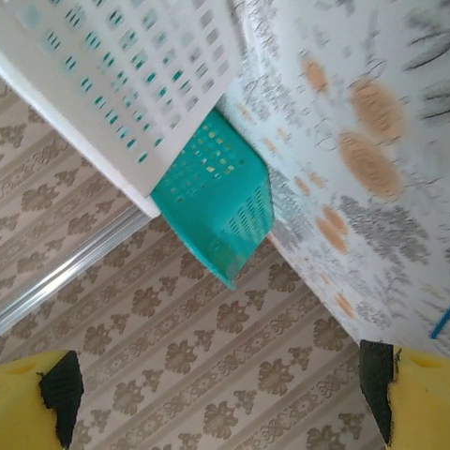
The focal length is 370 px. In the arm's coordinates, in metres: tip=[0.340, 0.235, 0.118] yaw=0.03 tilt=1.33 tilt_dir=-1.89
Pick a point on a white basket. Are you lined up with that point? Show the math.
White basket: pixel (125, 75)
Going straight down, the gripper lands: right of the image
Error right in the image ~ -0.106 m
Error up in the image ~ -0.068 m
Image right, in the arm's axes = (cos(yaw), sin(yaw)) = (cos(0.03), sin(0.03)) = (1.000, 0.030)
Image up, in the arm's axes = (-sin(yaw), cos(yaw)) = (-0.030, 1.000)
Move = error right * image right + error up * image up = -0.106 * (1.000, 0.030) + (-0.068) * (-0.030, 1.000) = (-0.104, -0.071) m
Target = tip + move = (0.340, 0.235) + (-0.104, -0.071) = (0.236, 0.164) m
Length of the move = sqrt((-0.104)**2 + (-0.071)**2) = 0.126 m
Lined up (within 0.02 m)? 0.126 >= 0.02, so no
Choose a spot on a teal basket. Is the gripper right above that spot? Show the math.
Teal basket: pixel (212, 196)
Going straight down, the gripper lands: right of the image
Error right in the image ~ -0.051 m
Error up in the image ~ -0.240 m
Image right, in the arm's axes = (cos(yaw), sin(yaw)) = (cos(0.03), sin(0.03)) = (1.000, 0.030)
Image up, in the arm's axes = (-sin(yaw), cos(yaw)) = (-0.030, 1.000)
Move = error right * image right + error up * image up = -0.051 * (1.000, 0.030) + (-0.240) * (-0.030, 1.000) = (-0.044, -0.242) m
Target = tip + move = (0.340, 0.235) + (-0.044, -0.242) = (0.296, -0.007) m
Length of the move = sqrt((-0.044)**2 + (-0.242)**2) = 0.246 m
Lined up (within 0.02 m)? 0.246 >= 0.02, so no
